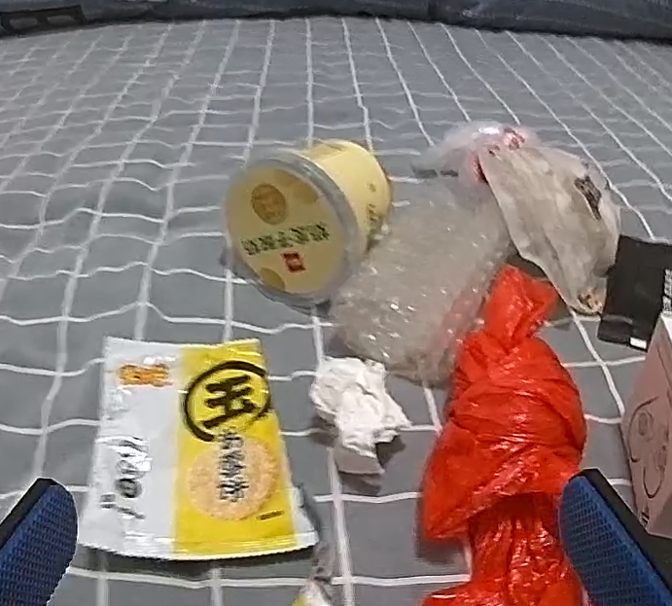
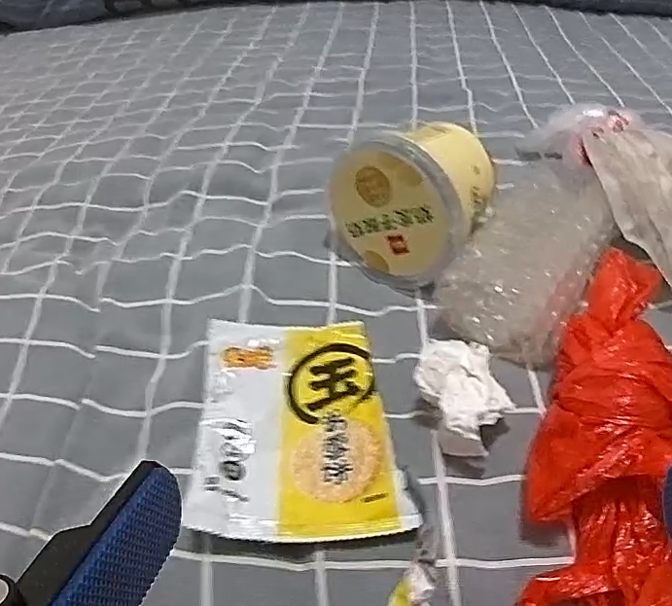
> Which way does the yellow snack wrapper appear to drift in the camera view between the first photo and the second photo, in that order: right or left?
right
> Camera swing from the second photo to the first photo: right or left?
right
